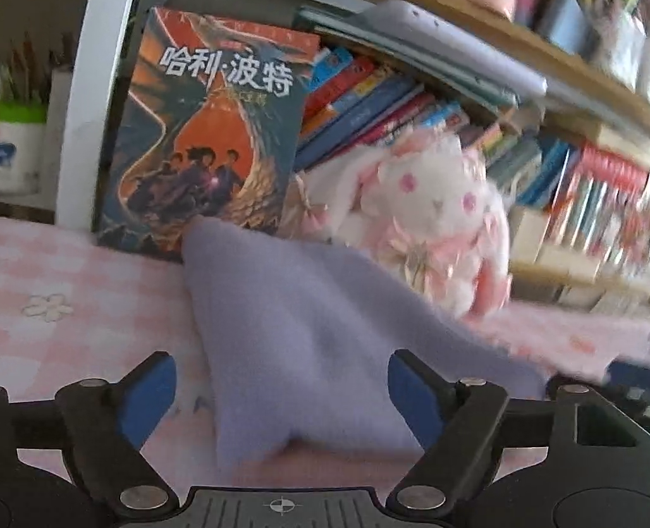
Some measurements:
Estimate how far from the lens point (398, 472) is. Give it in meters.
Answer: 0.218 m
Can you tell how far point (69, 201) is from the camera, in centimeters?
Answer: 40.7 cm
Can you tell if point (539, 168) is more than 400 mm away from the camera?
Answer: Yes
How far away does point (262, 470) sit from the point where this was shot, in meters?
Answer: 0.189 m
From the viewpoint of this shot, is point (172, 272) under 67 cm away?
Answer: Yes
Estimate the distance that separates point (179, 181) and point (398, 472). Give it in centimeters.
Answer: 30.5 cm
